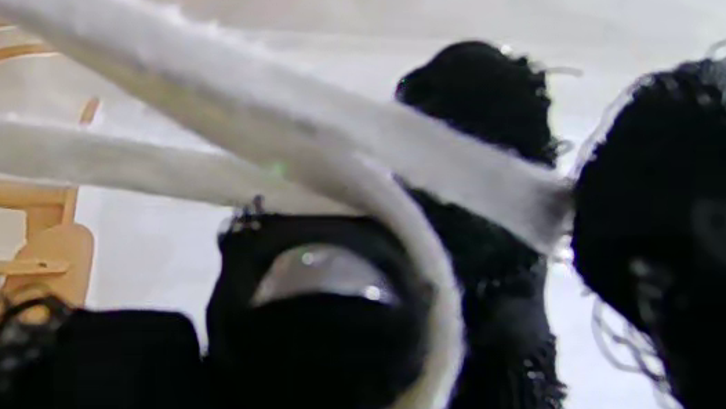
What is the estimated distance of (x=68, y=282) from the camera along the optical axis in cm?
40.1

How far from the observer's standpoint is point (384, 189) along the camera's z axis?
88 millimetres

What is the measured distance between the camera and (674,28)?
599 mm

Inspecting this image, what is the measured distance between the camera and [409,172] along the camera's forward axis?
0.295ft

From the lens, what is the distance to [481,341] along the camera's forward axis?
9.5cm

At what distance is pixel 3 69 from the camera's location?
18.14 inches

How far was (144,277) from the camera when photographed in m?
0.424

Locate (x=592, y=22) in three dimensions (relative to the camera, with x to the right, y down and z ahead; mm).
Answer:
(160, -132, 595)

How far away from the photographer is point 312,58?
0.539m

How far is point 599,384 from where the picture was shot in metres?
0.455

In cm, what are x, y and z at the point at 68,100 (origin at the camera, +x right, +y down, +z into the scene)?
(-19.1, -6.8, 46.4)
